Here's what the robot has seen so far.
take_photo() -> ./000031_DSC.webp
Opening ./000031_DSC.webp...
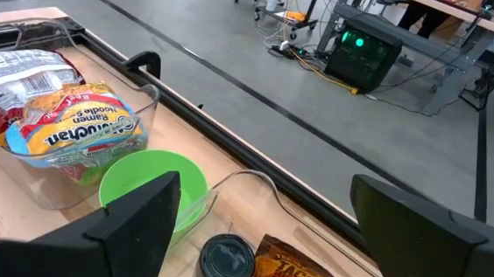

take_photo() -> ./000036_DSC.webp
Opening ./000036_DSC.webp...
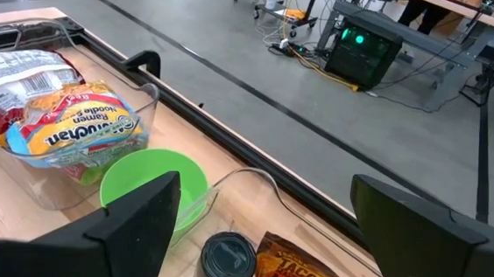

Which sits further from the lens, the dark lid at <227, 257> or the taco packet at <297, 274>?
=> That would be the taco packet.
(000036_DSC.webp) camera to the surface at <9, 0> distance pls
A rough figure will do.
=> 8 feet from the camera.
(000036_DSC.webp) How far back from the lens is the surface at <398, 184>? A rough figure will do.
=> Looks like 6 feet.
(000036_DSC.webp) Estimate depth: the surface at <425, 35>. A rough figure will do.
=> 8 feet, roughly.
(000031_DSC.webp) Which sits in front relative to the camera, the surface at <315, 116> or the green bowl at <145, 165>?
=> That would be the green bowl at <145, 165>.
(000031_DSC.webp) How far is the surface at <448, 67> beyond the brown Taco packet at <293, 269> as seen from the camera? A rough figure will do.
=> 8 feet more distance.
